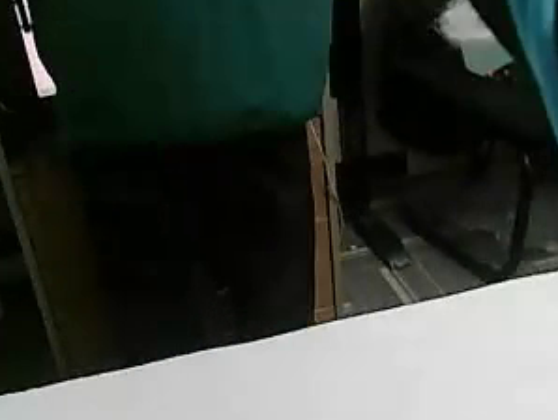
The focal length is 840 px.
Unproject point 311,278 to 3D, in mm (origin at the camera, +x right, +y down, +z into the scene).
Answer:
(59, 123, 1515)

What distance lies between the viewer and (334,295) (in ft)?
5.650

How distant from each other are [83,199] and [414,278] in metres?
1.214

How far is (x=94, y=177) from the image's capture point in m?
1.319

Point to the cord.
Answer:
(553, 77)

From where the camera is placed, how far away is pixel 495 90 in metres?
2.280

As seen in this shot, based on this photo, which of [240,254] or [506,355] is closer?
[506,355]

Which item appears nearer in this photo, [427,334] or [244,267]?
[427,334]

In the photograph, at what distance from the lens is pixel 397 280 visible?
2.336 meters

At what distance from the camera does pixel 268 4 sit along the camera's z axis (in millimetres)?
1182

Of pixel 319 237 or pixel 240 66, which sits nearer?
pixel 240 66

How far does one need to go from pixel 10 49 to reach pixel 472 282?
4.514 ft

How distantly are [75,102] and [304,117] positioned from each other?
33.5 cm

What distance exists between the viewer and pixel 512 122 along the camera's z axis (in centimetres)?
213.0

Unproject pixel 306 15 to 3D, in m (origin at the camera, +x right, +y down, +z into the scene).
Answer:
(0.039, -0.272, 1.229)

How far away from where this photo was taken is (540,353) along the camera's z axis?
619 millimetres

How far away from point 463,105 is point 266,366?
1.775 m

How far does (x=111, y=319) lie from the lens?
1458 mm
